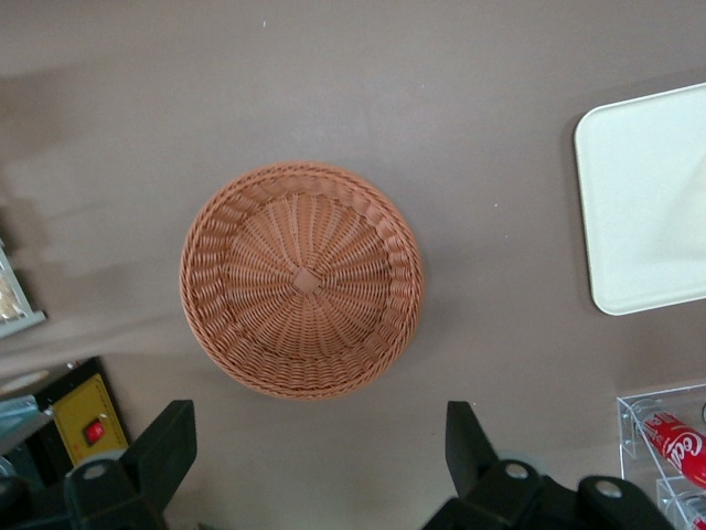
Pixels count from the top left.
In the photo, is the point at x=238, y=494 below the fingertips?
yes

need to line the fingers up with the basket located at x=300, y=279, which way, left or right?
left

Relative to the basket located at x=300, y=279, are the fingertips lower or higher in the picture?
lower

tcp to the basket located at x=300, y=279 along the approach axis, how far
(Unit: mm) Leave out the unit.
390

